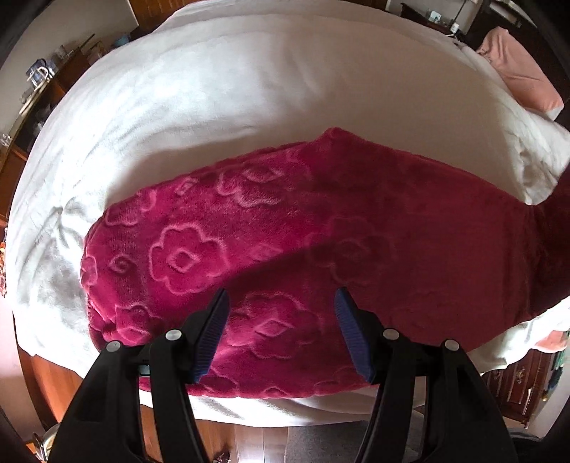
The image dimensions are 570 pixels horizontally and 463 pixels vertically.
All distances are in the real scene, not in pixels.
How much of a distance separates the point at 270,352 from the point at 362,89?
1.221 feet

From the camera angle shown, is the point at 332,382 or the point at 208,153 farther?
the point at 208,153

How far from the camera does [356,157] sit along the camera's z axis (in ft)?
0.74

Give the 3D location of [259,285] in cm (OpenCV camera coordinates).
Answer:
(-2.3, 4.8, 21.4)

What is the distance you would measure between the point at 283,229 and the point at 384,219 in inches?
4.42

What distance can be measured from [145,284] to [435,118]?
471mm

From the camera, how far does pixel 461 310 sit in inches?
8.41

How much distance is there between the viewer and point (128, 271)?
204 mm

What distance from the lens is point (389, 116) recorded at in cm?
26.2

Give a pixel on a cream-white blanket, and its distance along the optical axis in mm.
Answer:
(214, 89), 275 mm

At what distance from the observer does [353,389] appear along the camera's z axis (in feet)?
0.65

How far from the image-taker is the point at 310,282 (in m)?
0.22

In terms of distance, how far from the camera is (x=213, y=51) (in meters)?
0.28

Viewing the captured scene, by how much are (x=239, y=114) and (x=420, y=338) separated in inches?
14.69

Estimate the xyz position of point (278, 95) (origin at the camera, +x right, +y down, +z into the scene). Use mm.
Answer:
(-6, -200, 271)

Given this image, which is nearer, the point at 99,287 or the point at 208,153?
the point at 99,287

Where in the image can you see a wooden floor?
(249, 438)

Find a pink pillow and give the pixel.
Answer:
(517, 71)

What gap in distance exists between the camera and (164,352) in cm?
6.0
